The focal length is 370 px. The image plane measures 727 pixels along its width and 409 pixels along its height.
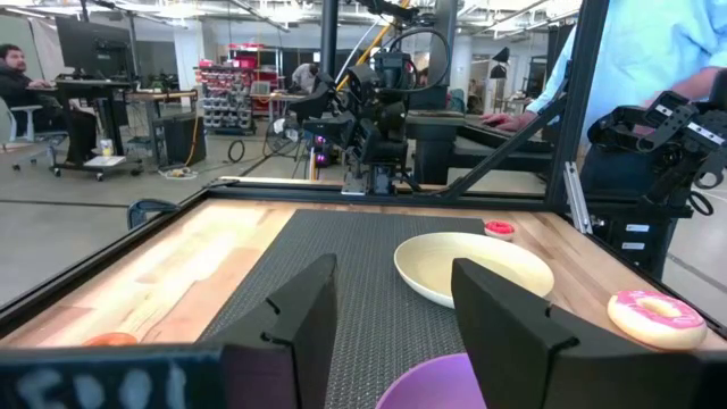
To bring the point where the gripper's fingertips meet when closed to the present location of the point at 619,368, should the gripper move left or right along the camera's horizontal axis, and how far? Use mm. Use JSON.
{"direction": "right", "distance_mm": 24}

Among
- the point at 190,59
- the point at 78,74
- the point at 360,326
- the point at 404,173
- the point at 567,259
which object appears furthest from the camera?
the point at 190,59

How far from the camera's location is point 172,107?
4245mm

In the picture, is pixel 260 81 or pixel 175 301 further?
pixel 260 81

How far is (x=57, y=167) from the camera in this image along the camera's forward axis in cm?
334.5

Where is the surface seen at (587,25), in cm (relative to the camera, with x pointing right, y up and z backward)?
(37.7, 31.1, -61.9)

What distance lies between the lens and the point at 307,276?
0.09 meters

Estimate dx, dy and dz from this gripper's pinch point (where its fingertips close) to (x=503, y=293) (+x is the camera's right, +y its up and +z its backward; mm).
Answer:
(21, 0, 28)

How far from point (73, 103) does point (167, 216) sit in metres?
3.65

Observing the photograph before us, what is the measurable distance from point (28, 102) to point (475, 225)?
4456mm

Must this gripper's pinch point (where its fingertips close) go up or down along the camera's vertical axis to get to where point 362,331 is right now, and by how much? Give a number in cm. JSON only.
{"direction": "down", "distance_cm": 10.5}

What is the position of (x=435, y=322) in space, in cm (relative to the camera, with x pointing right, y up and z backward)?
(7.3, -12.0, -38.8)

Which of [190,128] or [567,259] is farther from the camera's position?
[190,128]

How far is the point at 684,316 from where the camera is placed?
1.196 feet

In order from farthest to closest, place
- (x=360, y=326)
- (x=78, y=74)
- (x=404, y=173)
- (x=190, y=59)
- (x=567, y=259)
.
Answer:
(x=190, y=59) > (x=78, y=74) > (x=404, y=173) > (x=567, y=259) > (x=360, y=326)

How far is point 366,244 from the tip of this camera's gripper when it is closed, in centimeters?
44.0

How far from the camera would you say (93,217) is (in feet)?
8.25

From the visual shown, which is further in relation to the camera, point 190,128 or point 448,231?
point 190,128

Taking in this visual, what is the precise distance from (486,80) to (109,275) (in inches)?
158.27

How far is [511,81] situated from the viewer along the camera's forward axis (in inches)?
159.54

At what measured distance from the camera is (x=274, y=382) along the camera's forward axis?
0.163 feet

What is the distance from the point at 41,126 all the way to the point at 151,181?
138.6 cm

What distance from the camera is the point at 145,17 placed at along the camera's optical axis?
419.5 centimetres

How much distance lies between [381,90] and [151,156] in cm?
395.6

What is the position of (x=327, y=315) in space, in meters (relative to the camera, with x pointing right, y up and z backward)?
(-0.009, -0.025, -0.086)

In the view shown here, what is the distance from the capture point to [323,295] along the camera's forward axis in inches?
3.19

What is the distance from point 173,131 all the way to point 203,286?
3671 millimetres
